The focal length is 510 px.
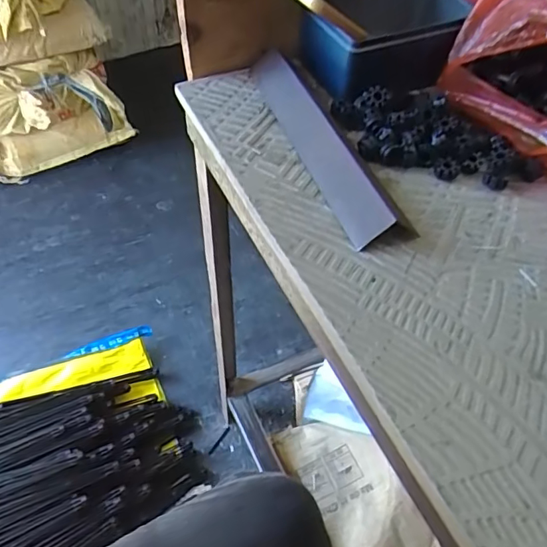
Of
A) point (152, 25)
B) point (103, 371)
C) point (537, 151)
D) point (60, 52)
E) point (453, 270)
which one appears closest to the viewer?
point (453, 270)

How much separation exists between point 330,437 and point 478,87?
715mm

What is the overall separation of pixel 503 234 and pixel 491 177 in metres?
0.052

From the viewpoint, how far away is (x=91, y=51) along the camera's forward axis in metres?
1.516

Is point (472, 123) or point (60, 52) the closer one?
point (472, 123)

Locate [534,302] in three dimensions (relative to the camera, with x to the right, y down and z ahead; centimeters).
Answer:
(17.7, 2.0, 34.7)

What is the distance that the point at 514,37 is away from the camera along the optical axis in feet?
1.393

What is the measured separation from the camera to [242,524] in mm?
436

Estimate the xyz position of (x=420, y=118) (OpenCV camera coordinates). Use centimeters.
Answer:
(12.4, -13.1, 43.3)

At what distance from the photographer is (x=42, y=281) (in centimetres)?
136.4

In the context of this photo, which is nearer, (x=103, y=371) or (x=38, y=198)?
(x=103, y=371)

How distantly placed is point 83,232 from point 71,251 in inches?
3.29

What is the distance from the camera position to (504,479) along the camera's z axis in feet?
0.890

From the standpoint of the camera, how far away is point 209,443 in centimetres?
108.0

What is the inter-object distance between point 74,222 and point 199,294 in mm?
465

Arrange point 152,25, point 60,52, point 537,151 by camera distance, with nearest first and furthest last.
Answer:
point 537,151 < point 60,52 < point 152,25

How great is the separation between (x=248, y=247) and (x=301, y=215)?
3.401ft

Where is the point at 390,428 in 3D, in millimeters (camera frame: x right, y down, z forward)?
(66, 87, 287)

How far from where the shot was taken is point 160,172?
1.638 meters

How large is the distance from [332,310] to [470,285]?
102mm

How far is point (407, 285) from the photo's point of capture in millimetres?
349

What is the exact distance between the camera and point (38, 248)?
4.619 ft

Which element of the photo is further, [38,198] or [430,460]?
[38,198]
